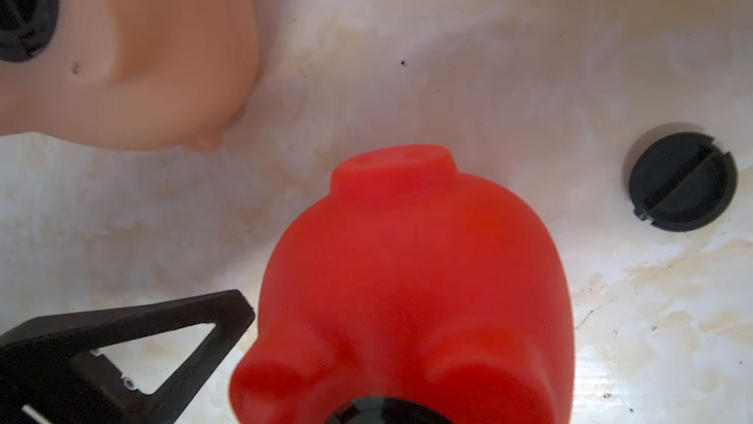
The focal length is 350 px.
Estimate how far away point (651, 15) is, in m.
0.145
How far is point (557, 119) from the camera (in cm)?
15.8
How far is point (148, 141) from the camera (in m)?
0.144
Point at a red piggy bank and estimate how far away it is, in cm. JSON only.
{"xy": [414, 309], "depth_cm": 8.0}
